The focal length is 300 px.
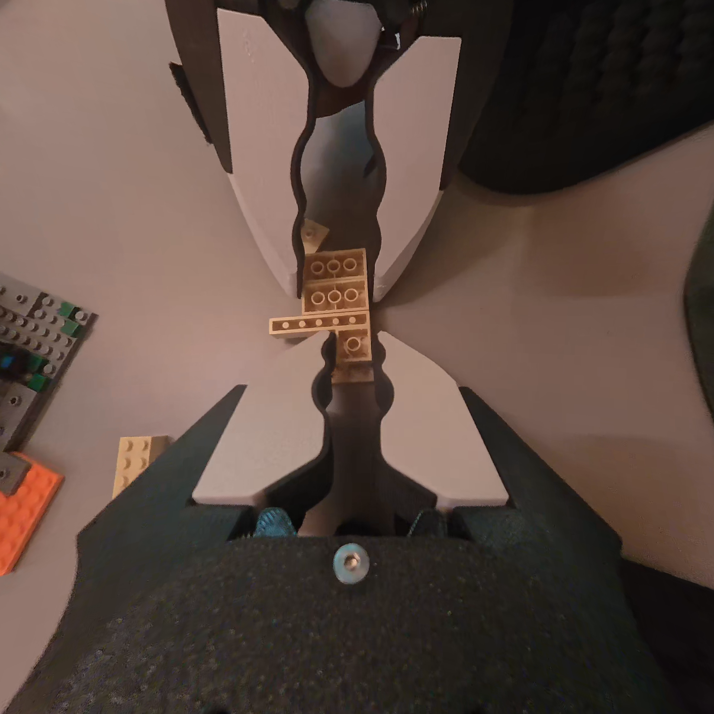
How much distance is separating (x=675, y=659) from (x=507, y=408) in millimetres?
93

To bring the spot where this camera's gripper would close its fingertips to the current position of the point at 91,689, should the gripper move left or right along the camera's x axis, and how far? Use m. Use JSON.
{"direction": "left", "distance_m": 0.031}

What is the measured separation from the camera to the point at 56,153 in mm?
198

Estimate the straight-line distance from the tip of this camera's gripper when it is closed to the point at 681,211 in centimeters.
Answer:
17.7

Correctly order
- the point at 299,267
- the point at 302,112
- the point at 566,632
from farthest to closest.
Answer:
1. the point at 299,267
2. the point at 302,112
3. the point at 566,632

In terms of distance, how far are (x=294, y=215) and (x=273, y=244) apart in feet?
0.049

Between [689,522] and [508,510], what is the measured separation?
0.128 metres

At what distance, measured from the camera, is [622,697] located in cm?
3.7

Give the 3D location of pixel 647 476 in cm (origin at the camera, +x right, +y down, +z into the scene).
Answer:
(12.5, 5.1, 12.8)

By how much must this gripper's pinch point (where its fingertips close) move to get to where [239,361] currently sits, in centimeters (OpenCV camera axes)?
(-6.0, 1.2, 1.4)

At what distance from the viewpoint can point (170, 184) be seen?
185mm

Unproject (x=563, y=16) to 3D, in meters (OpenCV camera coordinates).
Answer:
(0.109, -0.179, 0.157)

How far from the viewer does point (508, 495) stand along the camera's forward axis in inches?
2.52

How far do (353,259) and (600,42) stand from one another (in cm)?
16.8

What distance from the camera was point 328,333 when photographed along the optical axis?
0.122 metres

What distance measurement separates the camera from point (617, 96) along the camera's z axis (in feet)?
0.476

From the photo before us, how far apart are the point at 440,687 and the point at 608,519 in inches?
5.26

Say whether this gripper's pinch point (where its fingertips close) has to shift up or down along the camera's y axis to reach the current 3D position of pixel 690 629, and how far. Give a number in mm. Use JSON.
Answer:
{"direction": "down", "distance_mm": 102}

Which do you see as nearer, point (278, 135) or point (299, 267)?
point (278, 135)

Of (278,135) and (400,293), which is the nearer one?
(278,135)

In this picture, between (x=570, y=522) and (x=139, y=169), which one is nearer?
(x=570, y=522)

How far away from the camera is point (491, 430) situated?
0.261 ft

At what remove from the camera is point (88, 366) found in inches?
6.48

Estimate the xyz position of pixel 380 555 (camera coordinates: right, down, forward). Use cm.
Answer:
(0.4, 3.3, 5.0)

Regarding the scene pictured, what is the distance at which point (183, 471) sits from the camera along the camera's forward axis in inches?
2.65

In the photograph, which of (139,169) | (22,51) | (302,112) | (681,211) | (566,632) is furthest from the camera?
(22,51)

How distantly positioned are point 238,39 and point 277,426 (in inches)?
4.43
